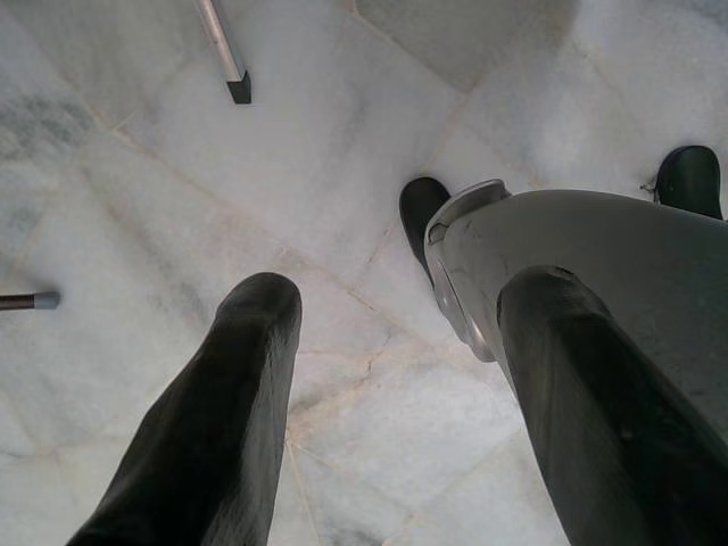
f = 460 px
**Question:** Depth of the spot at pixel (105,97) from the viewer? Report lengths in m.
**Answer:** ~0.572m

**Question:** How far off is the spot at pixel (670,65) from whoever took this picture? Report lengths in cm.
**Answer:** ~53.8cm

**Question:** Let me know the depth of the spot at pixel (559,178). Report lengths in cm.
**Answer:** ~56.9cm

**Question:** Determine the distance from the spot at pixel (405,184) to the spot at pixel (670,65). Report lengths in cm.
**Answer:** ~33.7cm

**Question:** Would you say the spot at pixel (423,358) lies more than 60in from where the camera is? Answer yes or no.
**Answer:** No

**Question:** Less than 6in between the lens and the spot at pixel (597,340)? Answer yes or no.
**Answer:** Yes

